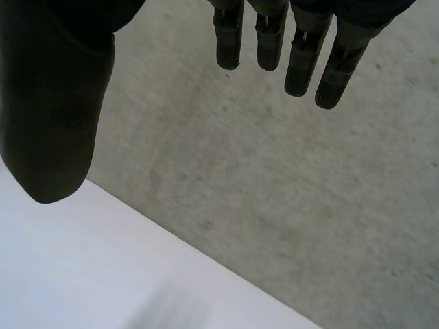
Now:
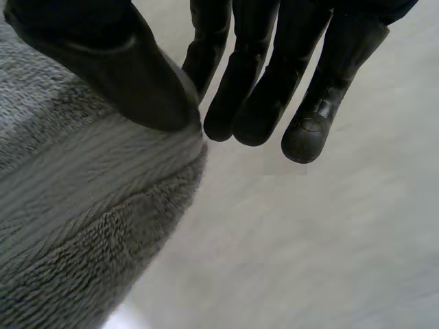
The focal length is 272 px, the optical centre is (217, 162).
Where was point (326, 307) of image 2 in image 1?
[407, 229]
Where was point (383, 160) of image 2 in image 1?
[423, 85]
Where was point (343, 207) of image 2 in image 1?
[396, 138]
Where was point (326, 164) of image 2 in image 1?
[369, 105]
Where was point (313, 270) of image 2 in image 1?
[385, 201]
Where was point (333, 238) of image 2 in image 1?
[395, 168]
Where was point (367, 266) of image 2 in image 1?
[435, 184]
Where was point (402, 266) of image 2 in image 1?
out of view
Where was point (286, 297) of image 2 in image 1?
[367, 230]
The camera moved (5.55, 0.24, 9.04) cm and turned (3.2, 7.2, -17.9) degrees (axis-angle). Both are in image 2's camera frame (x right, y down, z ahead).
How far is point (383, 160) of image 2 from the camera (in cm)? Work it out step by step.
Same point in image 1: (423, 85)
Lens distortion: small
With the camera's turn undone = (423, 85) rotated by (-3.2, -7.2, 17.9) degrees = (383, 162)
Shift in y = 162 - 160 = 2 px, too small to triangulate
Depth: about 53.8 cm
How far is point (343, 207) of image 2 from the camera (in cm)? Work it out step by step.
Same point in image 1: (396, 138)
Lens distortion: small
With the camera's turn undone = (396, 138) rotated by (-3.2, -7.2, 17.9) degrees = (348, 201)
Shift in y = 201 - 207 = -6 px, too small to triangulate
Depth: about 54.7 cm
